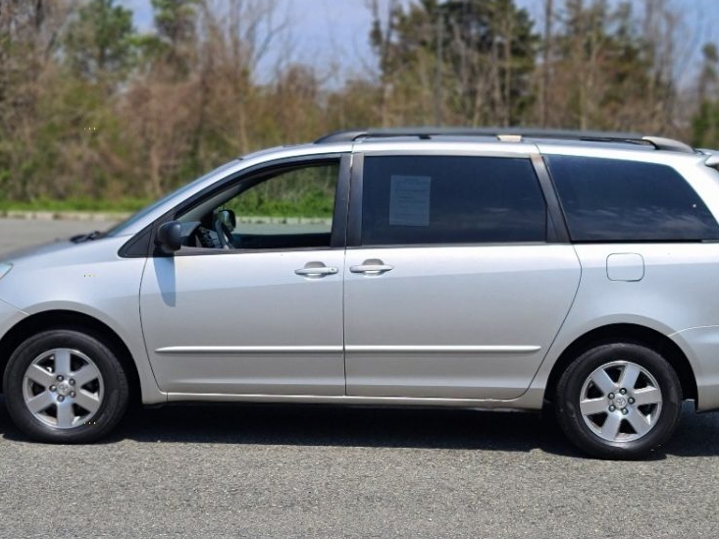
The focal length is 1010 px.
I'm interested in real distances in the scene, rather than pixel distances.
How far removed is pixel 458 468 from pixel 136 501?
1797mm

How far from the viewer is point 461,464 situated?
569cm

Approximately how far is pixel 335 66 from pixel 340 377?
79.3 feet

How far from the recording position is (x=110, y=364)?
225 inches

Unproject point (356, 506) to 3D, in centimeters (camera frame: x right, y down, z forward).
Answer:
(-1, 116, 491)

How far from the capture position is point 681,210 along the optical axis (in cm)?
591

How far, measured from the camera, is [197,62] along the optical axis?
98.0 ft

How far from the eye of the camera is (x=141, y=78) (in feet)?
104

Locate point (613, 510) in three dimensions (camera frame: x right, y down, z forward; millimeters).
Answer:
(1262, 1194, 4987)

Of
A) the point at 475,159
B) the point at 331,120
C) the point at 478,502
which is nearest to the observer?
the point at 478,502

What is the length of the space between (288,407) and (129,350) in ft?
5.09

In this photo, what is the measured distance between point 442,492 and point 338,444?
104cm

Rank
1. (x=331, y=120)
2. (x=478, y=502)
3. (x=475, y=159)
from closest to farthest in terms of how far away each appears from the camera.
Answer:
(x=478, y=502) < (x=475, y=159) < (x=331, y=120)

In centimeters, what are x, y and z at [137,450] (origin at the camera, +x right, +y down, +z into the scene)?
(-127, 103, 575)

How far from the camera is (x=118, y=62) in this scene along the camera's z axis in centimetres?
3849

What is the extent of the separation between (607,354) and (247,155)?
8.15 ft

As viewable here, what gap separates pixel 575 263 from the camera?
18.9ft

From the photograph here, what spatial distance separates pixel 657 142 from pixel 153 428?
362 cm

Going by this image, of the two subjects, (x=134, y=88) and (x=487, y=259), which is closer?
(x=487, y=259)

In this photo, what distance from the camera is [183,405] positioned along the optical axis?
6.91 metres

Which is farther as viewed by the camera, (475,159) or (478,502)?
(475,159)

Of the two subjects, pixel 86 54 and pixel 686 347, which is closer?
pixel 686 347

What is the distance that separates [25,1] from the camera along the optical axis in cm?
1322
